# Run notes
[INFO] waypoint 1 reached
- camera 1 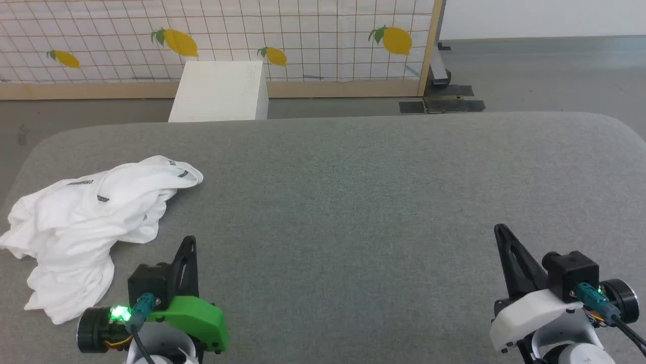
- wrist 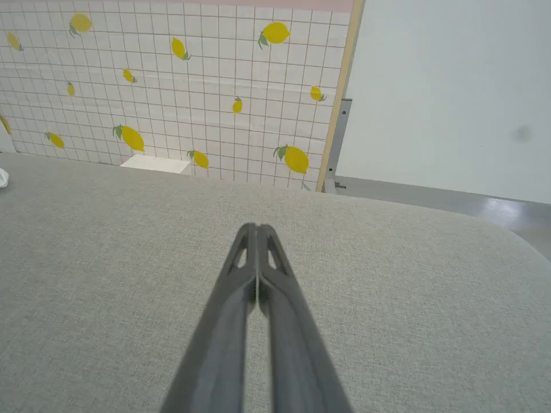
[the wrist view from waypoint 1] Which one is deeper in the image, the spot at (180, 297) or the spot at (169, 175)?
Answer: The spot at (169, 175).
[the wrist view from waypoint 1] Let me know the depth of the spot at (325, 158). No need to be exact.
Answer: About 93 cm.
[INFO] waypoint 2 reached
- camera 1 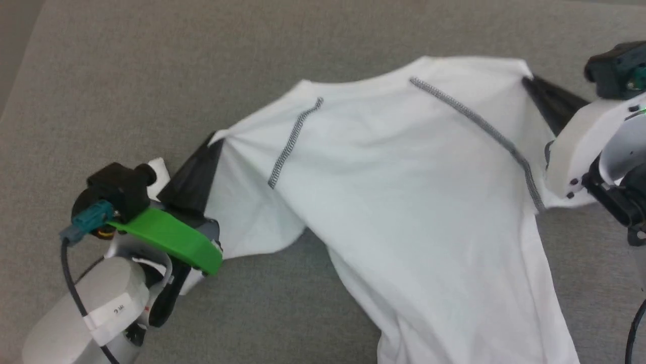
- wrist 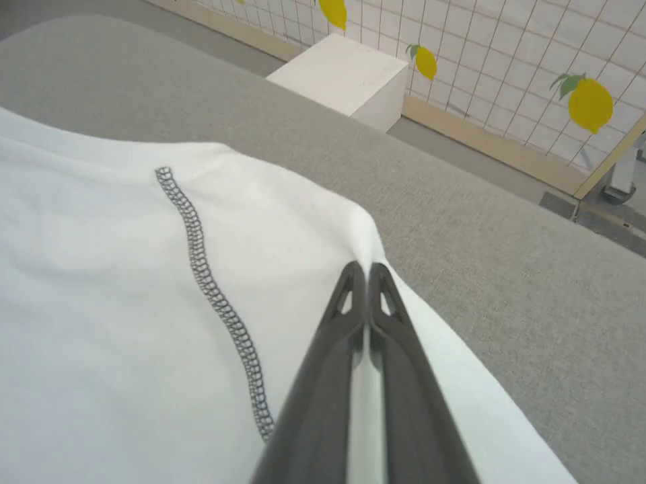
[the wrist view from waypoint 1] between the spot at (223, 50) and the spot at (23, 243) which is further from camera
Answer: The spot at (223, 50).
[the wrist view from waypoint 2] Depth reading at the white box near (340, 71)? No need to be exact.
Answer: About 73 cm.
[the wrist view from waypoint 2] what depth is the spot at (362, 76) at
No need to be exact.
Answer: About 72 cm.
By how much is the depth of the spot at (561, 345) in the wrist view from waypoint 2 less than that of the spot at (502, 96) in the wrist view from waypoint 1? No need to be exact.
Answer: 75 cm.
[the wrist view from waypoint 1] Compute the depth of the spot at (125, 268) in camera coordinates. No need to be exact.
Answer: About 27 cm.
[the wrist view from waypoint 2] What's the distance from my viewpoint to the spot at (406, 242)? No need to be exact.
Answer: About 24 cm.
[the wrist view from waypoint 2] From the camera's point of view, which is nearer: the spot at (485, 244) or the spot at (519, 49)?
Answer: The spot at (485, 244).
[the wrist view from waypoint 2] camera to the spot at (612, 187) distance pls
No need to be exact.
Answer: About 62 cm.
